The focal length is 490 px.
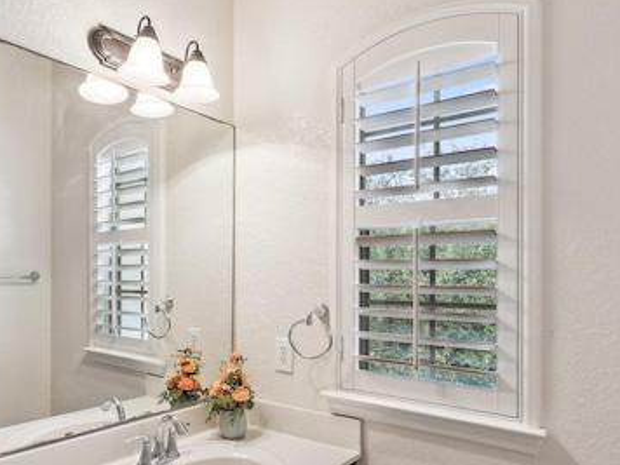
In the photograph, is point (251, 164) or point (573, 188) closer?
point (573, 188)

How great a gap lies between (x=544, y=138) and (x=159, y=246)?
44.4 inches

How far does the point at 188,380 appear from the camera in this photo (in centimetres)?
152

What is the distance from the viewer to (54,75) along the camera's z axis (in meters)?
1.27

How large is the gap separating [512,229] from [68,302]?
3.89 ft

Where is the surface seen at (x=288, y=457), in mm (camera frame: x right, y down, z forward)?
(-68, 670, 1395)

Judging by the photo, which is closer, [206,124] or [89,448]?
[89,448]

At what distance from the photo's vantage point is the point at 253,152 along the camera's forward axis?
5.85ft

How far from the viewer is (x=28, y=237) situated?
1185 millimetres

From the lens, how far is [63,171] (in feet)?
4.23

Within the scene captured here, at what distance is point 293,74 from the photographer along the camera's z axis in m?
1.72

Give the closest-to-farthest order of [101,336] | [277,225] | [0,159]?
[0,159], [101,336], [277,225]

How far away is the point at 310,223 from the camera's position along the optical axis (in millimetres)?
1620

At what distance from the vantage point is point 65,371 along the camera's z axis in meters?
1.23

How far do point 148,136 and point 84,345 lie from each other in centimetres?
68

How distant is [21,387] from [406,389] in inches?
40.9

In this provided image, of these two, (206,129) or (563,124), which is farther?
(206,129)

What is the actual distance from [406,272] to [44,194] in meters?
1.01

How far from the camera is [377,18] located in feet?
5.17

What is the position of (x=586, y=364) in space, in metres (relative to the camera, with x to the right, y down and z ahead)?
(0.64, 0.32, 1.20)

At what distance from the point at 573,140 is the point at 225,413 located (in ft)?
4.06

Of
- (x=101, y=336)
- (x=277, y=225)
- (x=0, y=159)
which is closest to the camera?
(x=0, y=159)

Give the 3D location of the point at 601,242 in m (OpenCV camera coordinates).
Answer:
(0.67, 0.03, 1.21)
